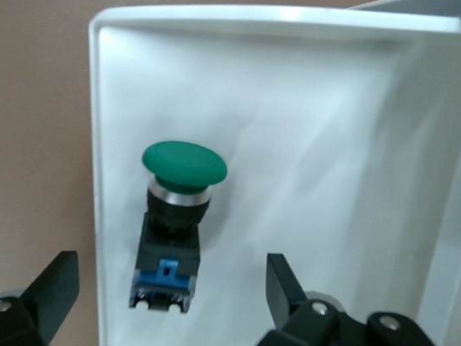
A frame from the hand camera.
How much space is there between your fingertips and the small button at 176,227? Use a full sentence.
The distance from the fingertips to the small button at 176,227 is 0.027 m.
